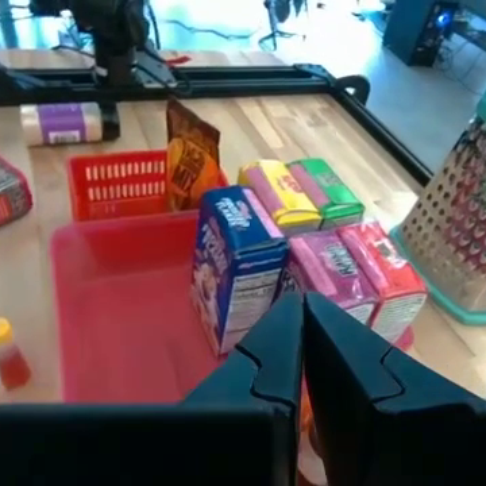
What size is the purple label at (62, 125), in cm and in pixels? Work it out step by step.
True span ≈ 4.4 cm
Endpoints: (61, 105), (63, 142)
Apparent span = √((63 - 61)² + (142 - 105)²) = 37 px
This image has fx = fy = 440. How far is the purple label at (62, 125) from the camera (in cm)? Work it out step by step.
Distance = focal length · true span / apparent span = 440 · 4.4 / 37 = 52.3 cm
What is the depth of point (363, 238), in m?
0.33
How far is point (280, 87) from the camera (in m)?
0.75
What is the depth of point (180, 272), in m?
0.43
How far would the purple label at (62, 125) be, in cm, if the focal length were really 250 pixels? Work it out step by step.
Distance = focal length · true span / apparent span = 250 · 4.4 / 37 = 29.7 cm
